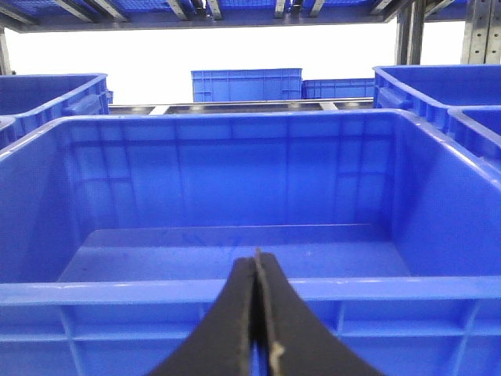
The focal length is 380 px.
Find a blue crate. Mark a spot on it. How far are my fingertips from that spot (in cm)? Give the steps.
Where the fingertips would meet: pixel (258, 284), depth ≈ 11.7 cm
Blue crate: pixel (254, 84), depth ≈ 149.1 cm
Ahead = object depth − fingertip depth = 149.1 − 11.7 = 137.4 cm
Right of the fingertips ≈ 2.3 cm
Down from the fingertips ≈ -39.8 cm
Straight-line distance = √(ahead² + right² + down²) = √(137.4² + 2.3² + (-39.8)²) = 143.1 cm
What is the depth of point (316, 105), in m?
1.13
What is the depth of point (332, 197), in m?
0.51
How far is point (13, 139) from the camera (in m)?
0.47
